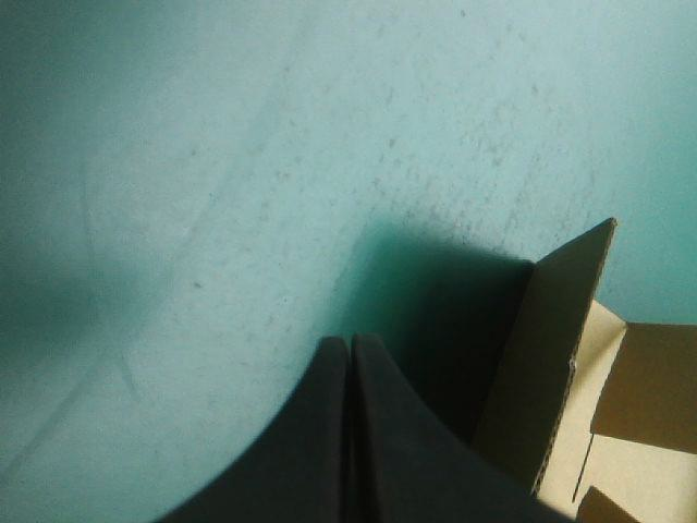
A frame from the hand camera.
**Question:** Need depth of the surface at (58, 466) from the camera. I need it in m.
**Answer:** 0.187 meters

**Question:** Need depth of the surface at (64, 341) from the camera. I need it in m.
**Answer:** 0.187 meters

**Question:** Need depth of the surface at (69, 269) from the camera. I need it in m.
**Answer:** 0.188 meters

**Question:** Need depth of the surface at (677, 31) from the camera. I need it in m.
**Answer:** 0.410 meters

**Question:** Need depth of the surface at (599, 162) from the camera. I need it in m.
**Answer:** 0.358 meters

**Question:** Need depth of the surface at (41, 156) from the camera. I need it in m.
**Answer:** 0.182 meters

